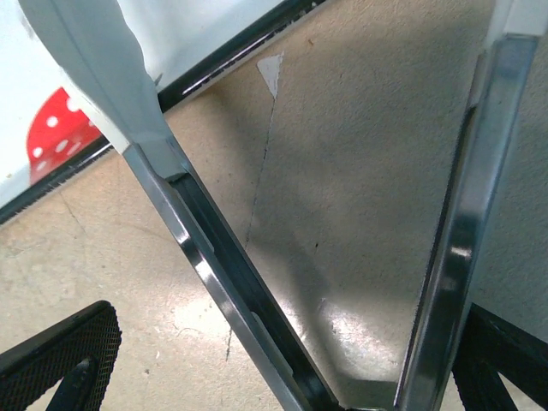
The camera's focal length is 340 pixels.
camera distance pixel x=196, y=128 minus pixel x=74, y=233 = -1.0 inches
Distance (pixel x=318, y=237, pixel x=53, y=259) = 5.1 inches
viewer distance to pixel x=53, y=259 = 6.2 inches
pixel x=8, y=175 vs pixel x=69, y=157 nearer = Pixel x=69, y=157
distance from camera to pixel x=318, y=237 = 4.5 inches
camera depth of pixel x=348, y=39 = 4.1 inches
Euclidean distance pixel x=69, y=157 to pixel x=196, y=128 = 2.0 inches
